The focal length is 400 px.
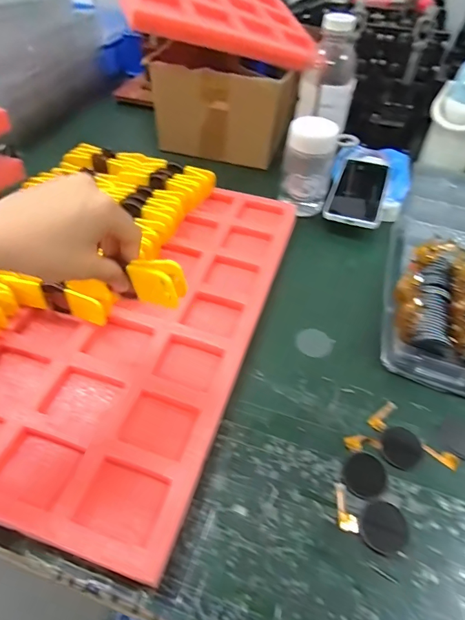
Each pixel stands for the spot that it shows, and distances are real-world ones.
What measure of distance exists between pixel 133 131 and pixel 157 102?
29.5 cm

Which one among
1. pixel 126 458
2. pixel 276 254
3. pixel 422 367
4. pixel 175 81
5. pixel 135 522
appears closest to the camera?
pixel 135 522

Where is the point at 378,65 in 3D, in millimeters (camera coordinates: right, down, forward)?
(249, -418, 684)

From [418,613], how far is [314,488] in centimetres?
11.0

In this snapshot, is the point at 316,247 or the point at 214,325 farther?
the point at 316,247

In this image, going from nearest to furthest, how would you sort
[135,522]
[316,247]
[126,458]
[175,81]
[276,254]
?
1. [135,522]
2. [126,458]
3. [276,254]
4. [316,247]
5. [175,81]

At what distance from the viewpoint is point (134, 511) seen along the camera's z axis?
1.036ft

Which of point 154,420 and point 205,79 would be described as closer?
point 154,420

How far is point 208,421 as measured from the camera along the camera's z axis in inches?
14.54

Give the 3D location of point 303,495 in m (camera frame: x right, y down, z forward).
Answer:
(0.062, 0.162, 0.350)

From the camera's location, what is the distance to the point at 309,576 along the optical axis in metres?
0.309

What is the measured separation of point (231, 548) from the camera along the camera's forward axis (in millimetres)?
320

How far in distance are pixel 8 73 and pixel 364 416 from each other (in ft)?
2.543

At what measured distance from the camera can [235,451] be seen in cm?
37.5

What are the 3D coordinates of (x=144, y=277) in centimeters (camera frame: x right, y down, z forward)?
(-7.0, -2.6, 31.8)

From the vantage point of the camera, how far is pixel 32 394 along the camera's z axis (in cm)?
38.0

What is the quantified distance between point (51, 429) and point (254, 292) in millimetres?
257

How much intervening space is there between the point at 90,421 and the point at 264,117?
1.804 ft

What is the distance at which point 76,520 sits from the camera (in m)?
0.308

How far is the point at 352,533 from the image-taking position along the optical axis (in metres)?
0.330

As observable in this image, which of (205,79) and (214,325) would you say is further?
(205,79)

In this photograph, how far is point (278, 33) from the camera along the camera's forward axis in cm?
62.6

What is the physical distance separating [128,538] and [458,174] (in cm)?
74.5
